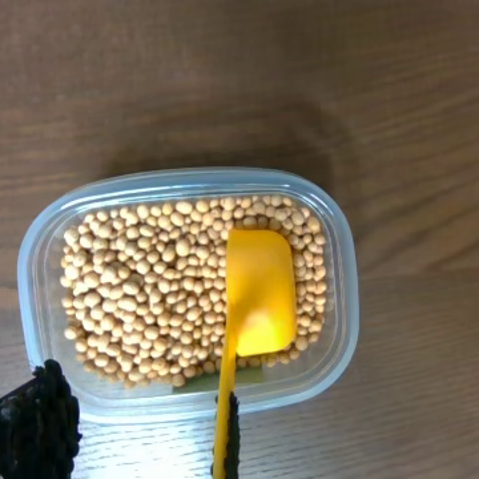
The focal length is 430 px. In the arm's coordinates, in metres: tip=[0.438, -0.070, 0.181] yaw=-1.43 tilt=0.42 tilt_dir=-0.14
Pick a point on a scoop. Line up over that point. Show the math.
Scoop: at (258, 258)
Spot straight below the gripper: (245, 304)
Gap right in the picture ≈ 0.006 m
Gap up in the picture ≈ 0.021 m
Picture right, in the arm's axes = (cos(yaw), sin(yaw)) = (cos(-1.43), sin(-1.43)) = (0.140, -0.990)
Picture up, in the arm's axes = (-sin(yaw), cos(yaw)) = (0.990, 0.140)
Move = gap right × picture right + gap up × picture up = 0.006 × (0.140, -0.990) + 0.021 × (0.990, 0.140) = (0.022, -0.003) m
Goal = tip + move = (0.438, -0.070) + (0.022, -0.003) = (0.460, -0.073) m
Distance to move = √(0.022² + (-0.003)²) = 0.022 m
Lined up before the move (within 0.02 m)? 0.022 ≥ 0.02, so no
